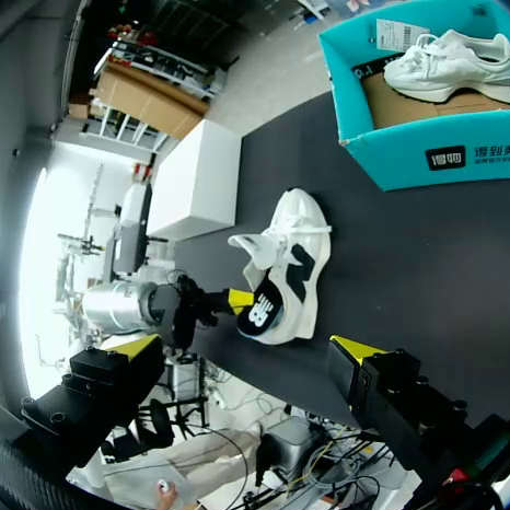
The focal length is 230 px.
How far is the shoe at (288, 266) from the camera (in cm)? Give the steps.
Actual span ~ 14.9 cm
Endpoints: (243, 271), (327, 262)
Span in the image = sqrt((327 - 243)**2 + (271 - 262)**2) = 84 px
Depth = focal length * actual span / span in the image = 230 * 14.9 / 84 = 40.8 cm
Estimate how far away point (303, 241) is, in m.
0.382
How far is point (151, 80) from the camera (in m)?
2.285
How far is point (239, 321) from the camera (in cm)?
35.7
